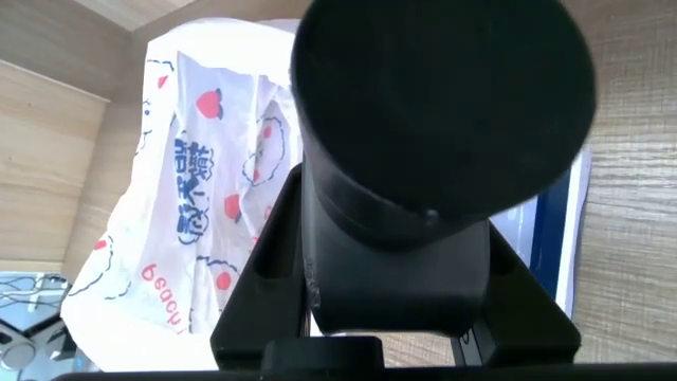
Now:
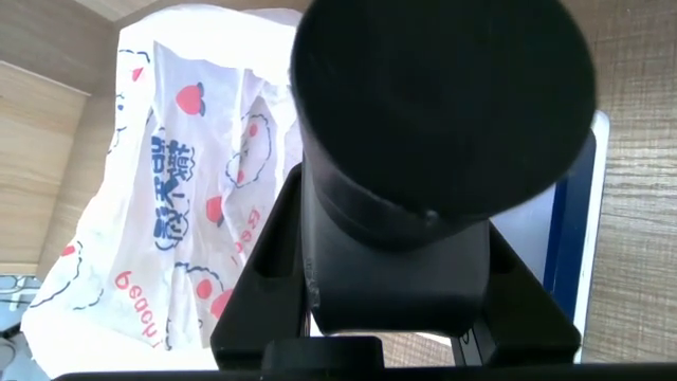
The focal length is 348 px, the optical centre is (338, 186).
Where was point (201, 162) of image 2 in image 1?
[219, 162]
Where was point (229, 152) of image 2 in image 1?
[245, 153]
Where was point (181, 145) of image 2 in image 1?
[201, 147]
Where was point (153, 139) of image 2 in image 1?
[176, 141]
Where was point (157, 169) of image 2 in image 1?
[179, 169]
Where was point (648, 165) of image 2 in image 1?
[630, 158]
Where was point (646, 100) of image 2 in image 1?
[628, 98]
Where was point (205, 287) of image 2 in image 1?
[224, 279]
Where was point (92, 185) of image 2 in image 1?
[118, 186]
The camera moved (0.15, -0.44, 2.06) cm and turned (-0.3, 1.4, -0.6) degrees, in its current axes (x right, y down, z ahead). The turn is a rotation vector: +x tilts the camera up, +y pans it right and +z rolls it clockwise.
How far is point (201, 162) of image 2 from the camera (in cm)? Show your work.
In image 1: (219, 162)
Lens distortion: small
Corrected for the turn = (219, 162) rotated by (0.3, -1.4, 0.6) degrees = (210, 159)
Shift in x = 210 − 201 = 9 px, too small to triangulate
Estimated depth ≈ 32.7 cm
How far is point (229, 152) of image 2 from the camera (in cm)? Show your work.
In image 1: (245, 153)
Lens distortion: small
Corrected for the turn = (245, 153) rotated by (0.3, -1.4, 0.6) degrees = (236, 150)
Shift in x = 236 − 229 = 7 px, too small to triangulate
Estimated depth ≈ 33.2 cm
